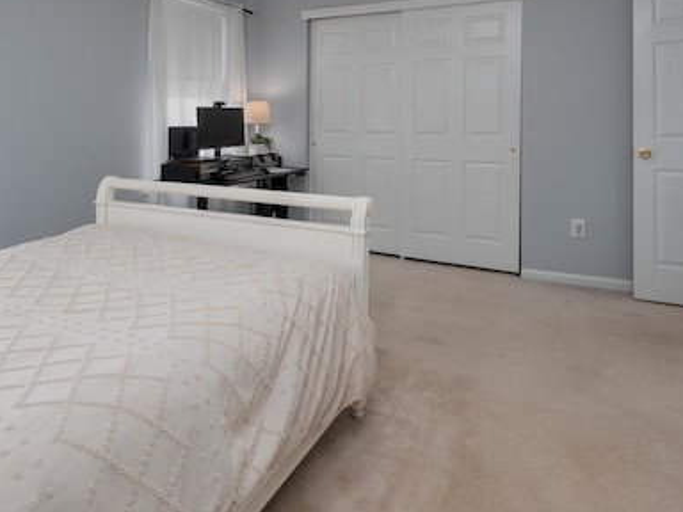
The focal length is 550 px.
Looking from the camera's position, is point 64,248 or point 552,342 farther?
point 552,342

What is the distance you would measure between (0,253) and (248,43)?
12.0 feet

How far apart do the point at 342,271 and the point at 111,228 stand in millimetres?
1098

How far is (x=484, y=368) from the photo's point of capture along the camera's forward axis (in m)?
2.58

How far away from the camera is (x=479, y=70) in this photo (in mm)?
4221

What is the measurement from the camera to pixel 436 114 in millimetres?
4435

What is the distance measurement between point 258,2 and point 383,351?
3721 mm

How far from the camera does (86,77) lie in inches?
139

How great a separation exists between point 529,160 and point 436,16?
4.49 ft

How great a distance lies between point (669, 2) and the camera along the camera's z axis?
3.37m

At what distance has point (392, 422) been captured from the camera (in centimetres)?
209

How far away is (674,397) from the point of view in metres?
2.30

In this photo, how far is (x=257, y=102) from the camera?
4.95 m

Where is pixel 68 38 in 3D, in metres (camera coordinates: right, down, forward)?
(-1.71, -1.37, 3.38)

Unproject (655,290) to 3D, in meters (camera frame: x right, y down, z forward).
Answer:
(2.04, 0.22, 3.62)

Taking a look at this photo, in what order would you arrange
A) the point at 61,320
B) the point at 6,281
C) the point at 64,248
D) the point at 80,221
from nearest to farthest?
the point at 61,320 → the point at 6,281 → the point at 64,248 → the point at 80,221

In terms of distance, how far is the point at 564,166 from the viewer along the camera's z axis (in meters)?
4.04

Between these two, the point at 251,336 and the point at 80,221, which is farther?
the point at 80,221

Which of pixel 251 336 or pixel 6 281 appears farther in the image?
pixel 6 281

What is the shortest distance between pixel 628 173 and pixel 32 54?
3.92m

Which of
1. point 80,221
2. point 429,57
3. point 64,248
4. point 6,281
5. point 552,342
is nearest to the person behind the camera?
point 6,281

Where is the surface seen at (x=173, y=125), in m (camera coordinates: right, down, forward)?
(-1.31, -1.02, 4.24)

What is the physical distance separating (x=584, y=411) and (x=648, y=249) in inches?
74.0
